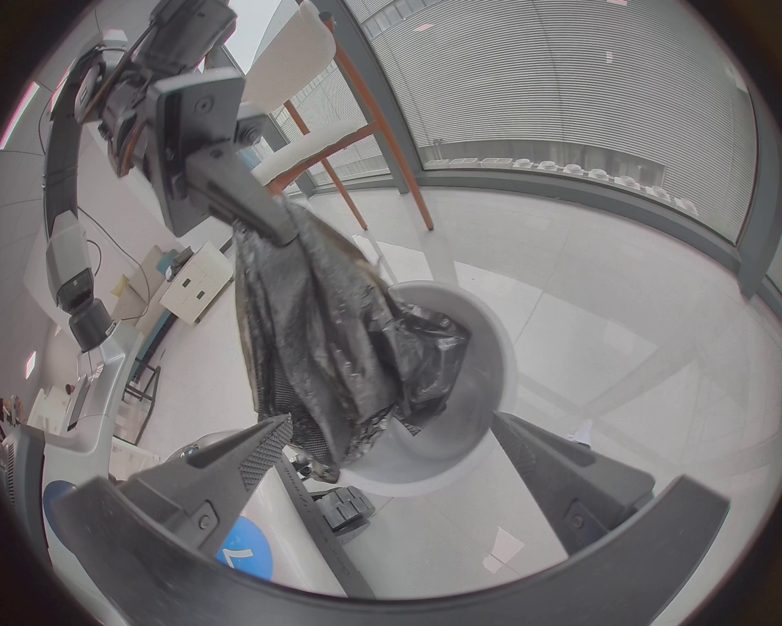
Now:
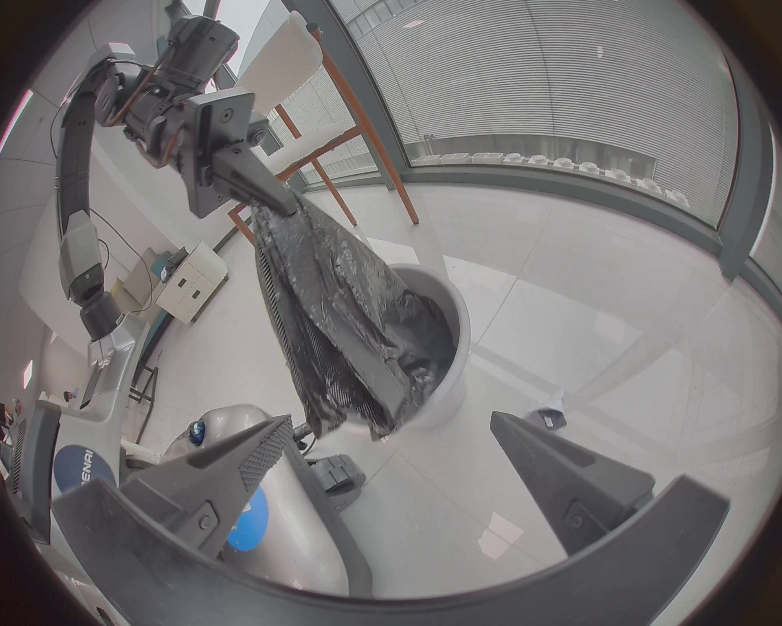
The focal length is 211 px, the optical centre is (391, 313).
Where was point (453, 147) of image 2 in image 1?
[468, 151]
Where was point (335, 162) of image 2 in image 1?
[345, 165]
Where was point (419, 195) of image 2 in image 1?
[432, 200]
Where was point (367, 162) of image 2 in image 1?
[378, 165]
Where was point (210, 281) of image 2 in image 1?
[215, 282]
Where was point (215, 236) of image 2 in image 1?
[222, 236]
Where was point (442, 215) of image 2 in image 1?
[456, 221]
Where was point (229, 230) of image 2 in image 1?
hidden
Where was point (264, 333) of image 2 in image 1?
hidden
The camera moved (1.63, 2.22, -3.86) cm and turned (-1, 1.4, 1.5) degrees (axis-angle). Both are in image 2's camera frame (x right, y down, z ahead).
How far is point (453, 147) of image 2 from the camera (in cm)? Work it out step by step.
Same point in image 1: (468, 151)
Lens distortion: too large to triangulate
Depth by eye ≈ 74.1 cm
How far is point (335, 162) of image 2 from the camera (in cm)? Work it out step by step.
Same point in image 1: (345, 165)
Lens distortion: too large to triangulate
Depth by eye ≈ 132.6 cm
